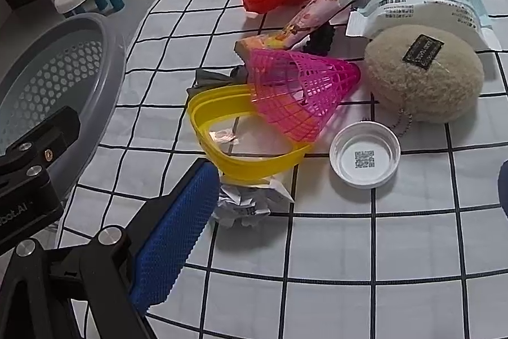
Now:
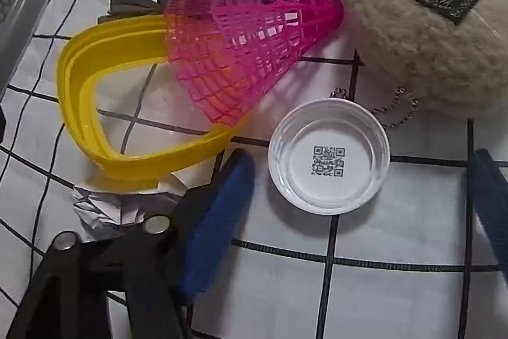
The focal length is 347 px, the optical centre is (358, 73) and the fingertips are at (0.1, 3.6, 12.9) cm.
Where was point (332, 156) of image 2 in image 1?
[366, 156]
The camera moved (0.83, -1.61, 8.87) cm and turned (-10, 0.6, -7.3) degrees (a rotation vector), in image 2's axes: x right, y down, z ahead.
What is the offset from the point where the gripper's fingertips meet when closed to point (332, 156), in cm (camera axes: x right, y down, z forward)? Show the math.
Match in image 1: (366, 156)
Lens distortion: small
With the camera's turn undone = (366, 156) rotated by (10, -0.6, 7.3) degrees = (356, 94)
Parallax in y = 94 - 156 = -62 px
Pixels from centre = 94 - 73 = 21 px
Depth = (focal length × move down - pixels from centre × move ahead) / parallax = (347 × (-1.61) - 21 × 8.87) / (-62) = (-558.67 - 186.27) / (-62) = -744.94 / (-62) = 12.0 cm
Right of the camera = (x - centre x) × depth / focal length = (332 - 358) × 12.0 / 347 = -0.9 cm
Down from the camera = (y - centre y) × depth / focal length = (156 - 73) × 12.0 / 347 = 2.9 cm
Offset = (right, down, depth) - fingertips = (-0.9, 2.9, 12.0) - (0.1, 3.6, 12.9) = (-1.0, -0.7, -0.9) cm
Between the fingers? yes
